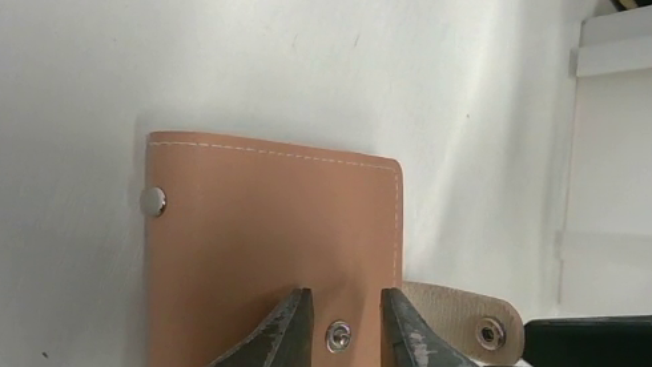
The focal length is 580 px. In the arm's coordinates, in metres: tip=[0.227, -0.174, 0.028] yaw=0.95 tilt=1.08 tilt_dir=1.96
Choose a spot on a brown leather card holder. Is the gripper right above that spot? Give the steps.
Brown leather card holder: pixel (273, 221)
Spot straight below the gripper: (323, 299)
Gap right in the image ≈ -0.016 m
Gap up in the image ≈ 0.021 m
Image right, in the arm's axes = (cos(yaw), sin(yaw)) = (cos(0.95), sin(0.95)) = (0.582, 0.813)
Image up, in the arm's axes = (-sin(yaw), cos(yaw)) = (-0.813, 0.582)
Move = gap right × image right + gap up × image up = -0.016 × (0.582, 0.813) + 0.021 × (-0.813, 0.582) = (-0.026, -0.001) m
New position = tip + move = (0.227, -0.174) + (-0.026, -0.001) = (0.201, -0.175) m
Distance to move = √((-0.026)² + (-0.001)²) = 0.026 m
Lined up (within 0.02 m)? 0.026 ≥ 0.02, so no
